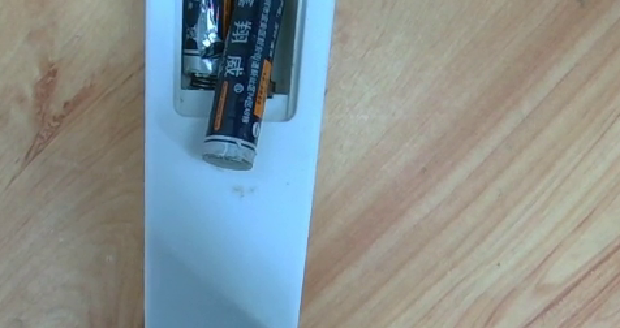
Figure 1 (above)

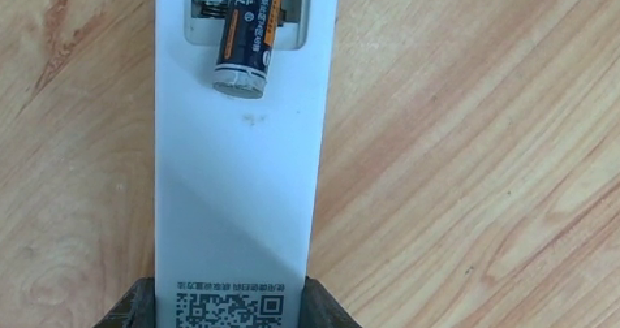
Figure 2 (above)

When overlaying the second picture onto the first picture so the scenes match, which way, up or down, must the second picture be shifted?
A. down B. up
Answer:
A
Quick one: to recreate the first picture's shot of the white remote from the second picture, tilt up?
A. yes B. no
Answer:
A
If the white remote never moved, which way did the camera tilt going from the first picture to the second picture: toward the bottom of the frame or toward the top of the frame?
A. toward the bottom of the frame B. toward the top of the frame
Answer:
A
